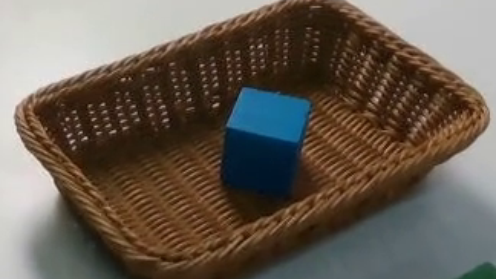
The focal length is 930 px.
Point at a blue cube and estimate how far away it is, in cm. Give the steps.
Pixel: (268, 121)
Edge pixels: (253, 190), (273, 93)
Size in pixels = √((273 − 253)² + (190 − 93)²) = 99 px
Actual size ≈ 6.9 cm
Distance = focal length × actual size ÷ size in pixels = 930 × 6.9 ÷ 99 = 64.8 cm
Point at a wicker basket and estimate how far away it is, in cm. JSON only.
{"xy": [126, 134], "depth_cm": 69.2}
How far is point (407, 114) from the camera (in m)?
0.698
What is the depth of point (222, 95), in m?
0.729
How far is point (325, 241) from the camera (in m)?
0.642
